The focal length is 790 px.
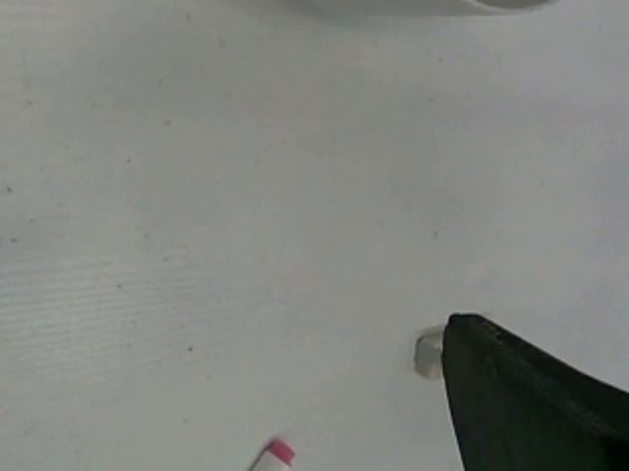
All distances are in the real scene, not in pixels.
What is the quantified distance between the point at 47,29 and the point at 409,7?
0.119m

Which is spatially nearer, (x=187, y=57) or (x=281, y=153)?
(x=187, y=57)

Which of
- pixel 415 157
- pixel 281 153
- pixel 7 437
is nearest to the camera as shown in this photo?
pixel 7 437

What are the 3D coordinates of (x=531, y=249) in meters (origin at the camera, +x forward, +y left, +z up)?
(0.452, -0.121, -0.008)

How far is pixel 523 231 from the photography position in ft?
1.455

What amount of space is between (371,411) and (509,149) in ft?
0.506

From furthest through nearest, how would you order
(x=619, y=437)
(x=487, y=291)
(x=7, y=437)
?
(x=487, y=291) → (x=7, y=437) → (x=619, y=437)

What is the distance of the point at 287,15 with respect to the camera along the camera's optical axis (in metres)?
0.312

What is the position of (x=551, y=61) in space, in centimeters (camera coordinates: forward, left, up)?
(43.1, -12.6, 9.3)

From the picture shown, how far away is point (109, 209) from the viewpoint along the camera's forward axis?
0.276 meters

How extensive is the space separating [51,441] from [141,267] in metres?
0.072

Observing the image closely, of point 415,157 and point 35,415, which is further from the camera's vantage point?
point 415,157

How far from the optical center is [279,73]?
315 millimetres

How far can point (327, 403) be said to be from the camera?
0.369m

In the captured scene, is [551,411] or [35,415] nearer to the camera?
[551,411]

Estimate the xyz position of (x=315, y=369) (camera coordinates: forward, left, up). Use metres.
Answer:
(0.360, 0.000, -0.061)

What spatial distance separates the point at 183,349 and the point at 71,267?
2.42 inches

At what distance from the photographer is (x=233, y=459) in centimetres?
33.8

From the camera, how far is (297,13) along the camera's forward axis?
315 millimetres

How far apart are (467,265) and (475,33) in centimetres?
11.7

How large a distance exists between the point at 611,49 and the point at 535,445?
0.408 metres

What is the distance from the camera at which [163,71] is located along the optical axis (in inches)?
11.06

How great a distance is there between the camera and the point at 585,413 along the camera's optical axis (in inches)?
3.80
